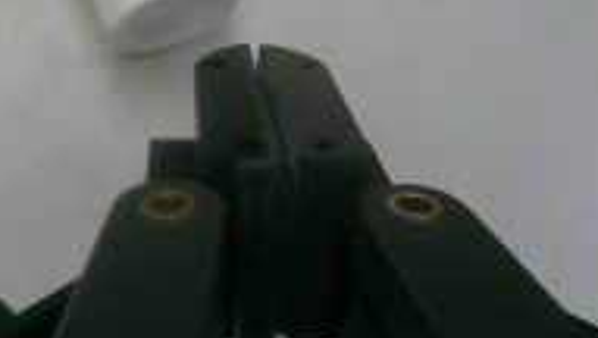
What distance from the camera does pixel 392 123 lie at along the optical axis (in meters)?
0.139

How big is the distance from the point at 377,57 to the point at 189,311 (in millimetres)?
92

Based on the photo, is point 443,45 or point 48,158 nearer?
point 48,158

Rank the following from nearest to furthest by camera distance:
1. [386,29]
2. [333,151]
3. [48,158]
[333,151]
[48,158]
[386,29]

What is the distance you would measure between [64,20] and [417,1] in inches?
2.91

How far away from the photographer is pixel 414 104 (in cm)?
14.2

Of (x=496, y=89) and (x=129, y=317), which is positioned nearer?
(x=129, y=317)

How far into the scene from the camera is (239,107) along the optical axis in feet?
0.304

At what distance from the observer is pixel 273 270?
0.086 meters

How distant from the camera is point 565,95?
0.505ft

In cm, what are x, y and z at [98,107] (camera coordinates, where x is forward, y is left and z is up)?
(12.2, 3.7, 1.1)

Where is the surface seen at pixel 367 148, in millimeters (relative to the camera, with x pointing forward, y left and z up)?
(84, -8, 2)

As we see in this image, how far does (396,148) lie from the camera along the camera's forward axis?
0.452 ft

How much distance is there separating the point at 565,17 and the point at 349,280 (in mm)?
102

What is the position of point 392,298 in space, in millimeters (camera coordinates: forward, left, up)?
(70, -9, -13)

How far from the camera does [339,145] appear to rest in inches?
3.32

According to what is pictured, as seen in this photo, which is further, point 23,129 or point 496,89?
point 496,89

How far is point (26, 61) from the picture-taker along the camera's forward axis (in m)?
0.120

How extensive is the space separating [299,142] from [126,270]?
0.028 m

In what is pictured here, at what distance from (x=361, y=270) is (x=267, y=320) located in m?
0.017

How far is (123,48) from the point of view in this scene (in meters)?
0.119

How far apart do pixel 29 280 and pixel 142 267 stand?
0.054 m

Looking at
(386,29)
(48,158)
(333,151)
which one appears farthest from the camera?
(386,29)
